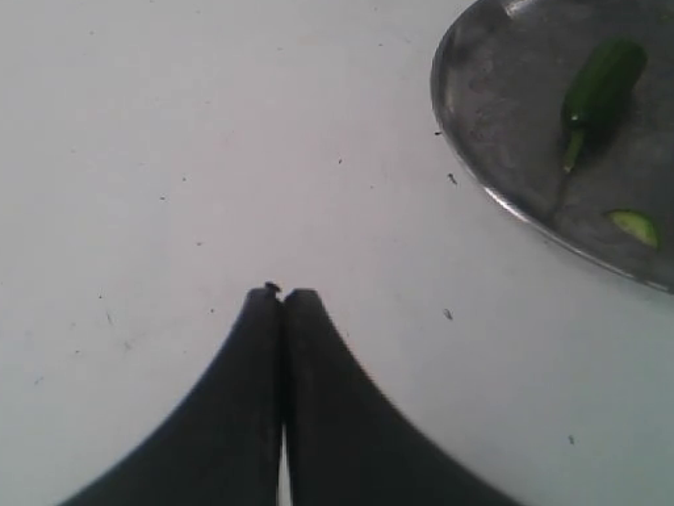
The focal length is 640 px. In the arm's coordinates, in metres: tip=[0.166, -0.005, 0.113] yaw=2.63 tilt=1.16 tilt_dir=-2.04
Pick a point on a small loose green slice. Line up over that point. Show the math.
Small loose green slice: pixel (633, 228)
Where the gripper would land: below the picture
Offset right in the picture ≈ 0.140 m
Offset up in the picture ≈ 0.113 m
Picture right, in the arm's axes = (cos(yaw), sin(yaw)) = (cos(2.63), sin(2.63)) = (-0.872, 0.490)
Picture up, in the arm's axes = (-sin(yaw), cos(yaw)) = (-0.490, -0.872)
Move = offset right × picture right + offset up × picture up = 0.140 × (-0.872, 0.490) + 0.113 × (-0.490, -0.872) = (-0.177, -0.030) m
Goal = tip + move = (0.166, -0.005) + (-0.177, -0.030) = (-0.011, -0.035) m
Distance to move = √((-0.177)² + (-0.030)²) = 0.180 m
Lined up already (within 0.02 m)? 0.180 ≥ 0.02, so no
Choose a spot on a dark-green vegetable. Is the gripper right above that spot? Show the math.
Dark-green vegetable: pixel (599, 88)
Where the gripper would land: below the picture
Offset right in the picture ≈ 0.147 m
Offset up in the picture ≈ 0.187 m
Picture right, in the arm's axes = (cos(yaw), sin(yaw)) = (cos(2.63), sin(2.63)) = (-0.872, 0.490)
Picture up, in the arm's axes = (-sin(yaw), cos(yaw)) = (-0.490, -0.872)
Move = offset right × picture right + offset up × picture up = 0.147 × (-0.872, 0.490) + 0.187 × (-0.490, -0.872) = (-0.220, -0.091) m
Goal = tip + move = (0.166, -0.005) + (-0.220, -0.091) = (-0.054, -0.096) m
Distance to move = √((-0.220)² + (-0.091)²) = 0.238 m
Lined up (within 0.02 m)? 0.238 ≥ 0.02, so no
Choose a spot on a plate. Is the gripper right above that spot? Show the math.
Plate: pixel (499, 101)
Where the gripper would land: below the picture
Offset right in the picture ≈ 0.106 m
Offset up in the picture ≈ 0.201 m
Picture right, in the arm's axes = (cos(yaw), sin(yaw)) = (cos(2.63), sin(2.63)) = (-0.872, 0.490)
Picture up, in the arm's axes = (-sin(yaw), cos(yaw)) = (-0.490, -0.872)
Move = offset right × picture right + offset up × picture up = 0.106 × (-0.872, 0.490) + 0.201 × (-0.490, -0.872) = (-0.191, -0.123) m
Goal = tip + move = (0.166, -0.005) + (-0.191, -0.123) = (-0.025, -0.128) m
Distance to move = √((-0.191)² + (-0.123)²) = 0.227 m
Lined up (within 0.02 m)? 0.227 ≥ 0.02, so no
